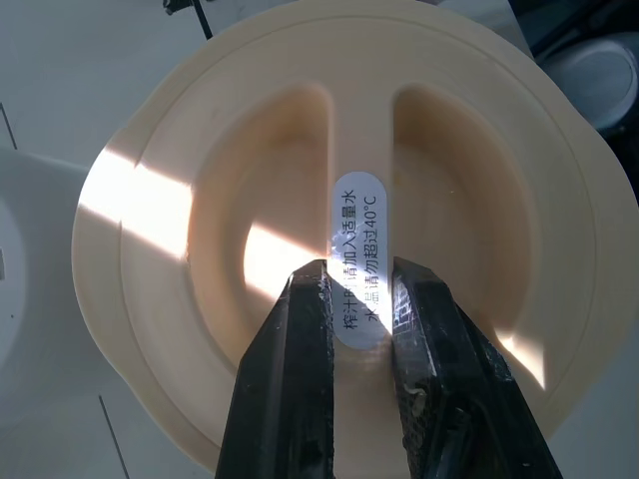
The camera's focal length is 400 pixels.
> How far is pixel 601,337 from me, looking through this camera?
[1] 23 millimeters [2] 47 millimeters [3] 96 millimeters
[3]
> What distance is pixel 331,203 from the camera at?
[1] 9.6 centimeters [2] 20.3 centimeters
[1]
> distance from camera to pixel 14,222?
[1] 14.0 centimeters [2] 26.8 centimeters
[1]
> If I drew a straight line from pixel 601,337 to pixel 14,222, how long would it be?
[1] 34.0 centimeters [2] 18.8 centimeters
[2]
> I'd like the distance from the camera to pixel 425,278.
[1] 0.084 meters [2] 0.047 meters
[1]
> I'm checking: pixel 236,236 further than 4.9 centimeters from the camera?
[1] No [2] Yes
[2]
